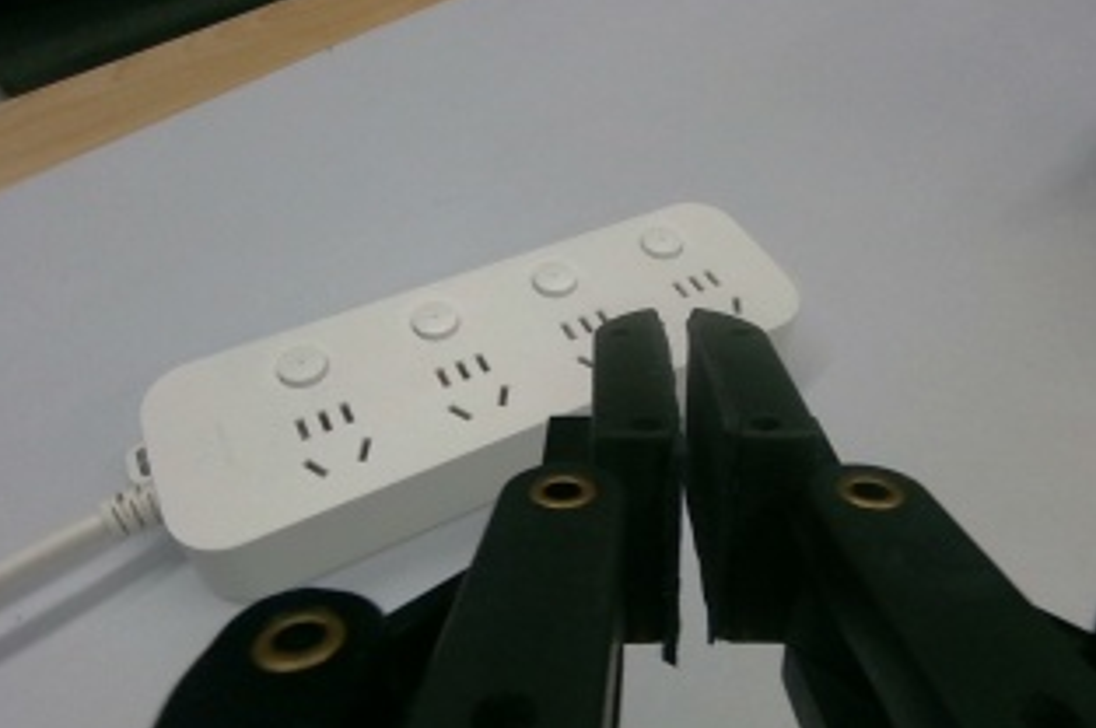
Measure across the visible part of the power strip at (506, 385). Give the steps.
Physical span ≈ 20.2 cm
Edge pixels: (162, 501), (793, 290)
Apparent span = √((793 − 162)² + (501 − 290)²) = 665 px
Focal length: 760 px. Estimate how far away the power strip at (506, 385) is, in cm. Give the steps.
Distance from the camera = focal length × physical span ÷ apparent span = 760 × 20.2 ÷ 665 = 23.1 cm
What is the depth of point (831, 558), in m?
0.069
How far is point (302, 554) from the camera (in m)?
0.212
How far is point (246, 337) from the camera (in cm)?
27.7
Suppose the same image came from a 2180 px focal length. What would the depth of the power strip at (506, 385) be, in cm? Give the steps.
Distance from the camera = focal length × physical span ÷ apparent span = 2180 × 20.2 ÷ 665 = 66.2 cm
